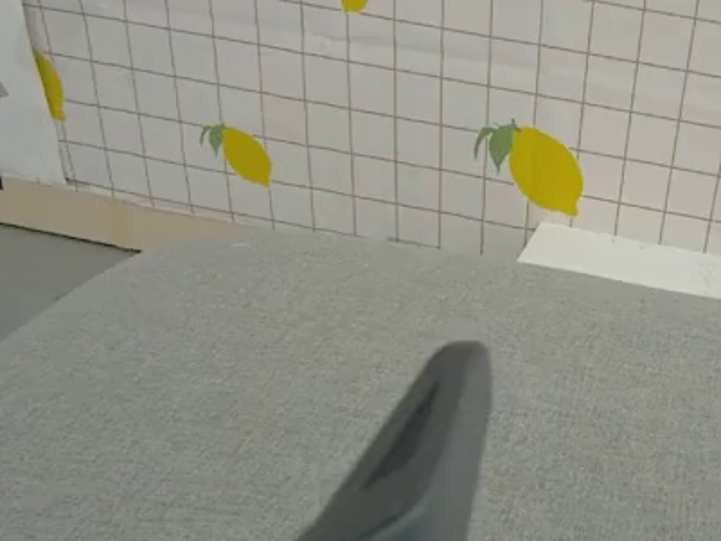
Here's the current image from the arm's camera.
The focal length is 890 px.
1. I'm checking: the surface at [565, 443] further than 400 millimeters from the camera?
No.
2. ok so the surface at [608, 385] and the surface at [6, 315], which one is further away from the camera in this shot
surface at [6, 315]
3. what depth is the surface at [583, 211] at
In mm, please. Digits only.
941
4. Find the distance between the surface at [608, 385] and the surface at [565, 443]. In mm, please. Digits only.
42
